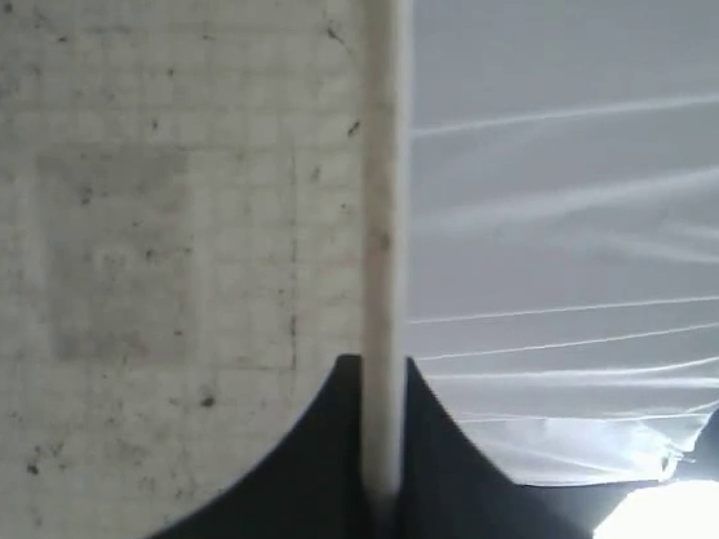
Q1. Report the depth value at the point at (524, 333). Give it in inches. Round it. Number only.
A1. 46

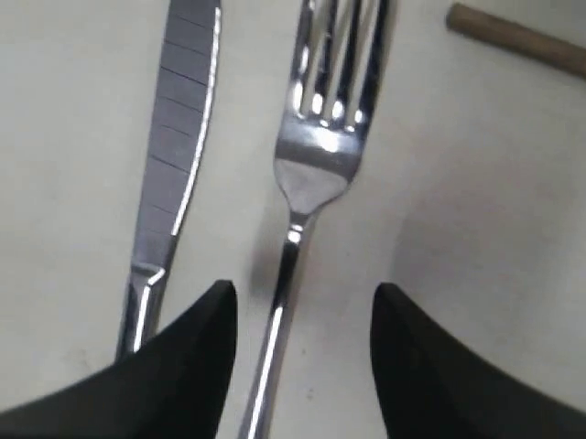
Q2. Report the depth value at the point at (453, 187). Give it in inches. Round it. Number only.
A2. 5

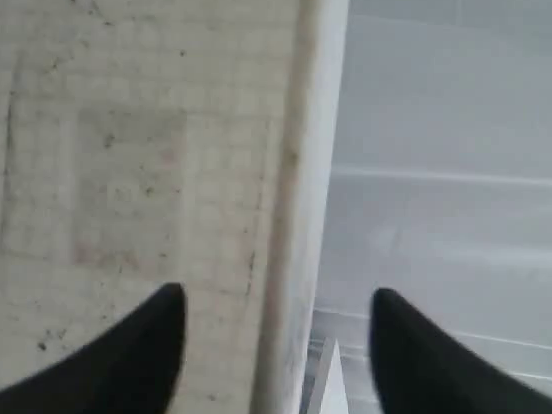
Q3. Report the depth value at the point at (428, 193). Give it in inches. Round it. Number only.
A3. 31

